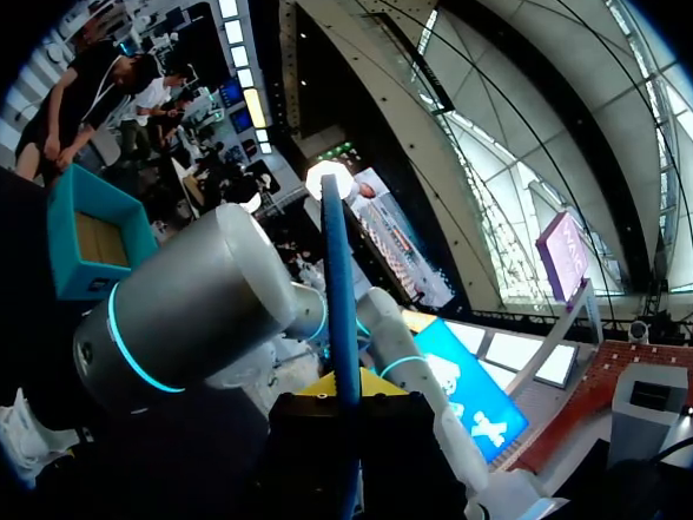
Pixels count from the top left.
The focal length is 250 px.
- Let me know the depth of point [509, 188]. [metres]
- 4.097 m or so.
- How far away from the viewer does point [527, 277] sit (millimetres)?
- Point [527, 277] sits about 4213 mm away.
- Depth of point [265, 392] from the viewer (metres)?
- Roughly 1.186 m.
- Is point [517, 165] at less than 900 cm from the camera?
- yes
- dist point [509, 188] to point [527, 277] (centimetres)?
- It comes to 189.5 cm.
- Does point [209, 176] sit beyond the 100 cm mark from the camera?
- yes
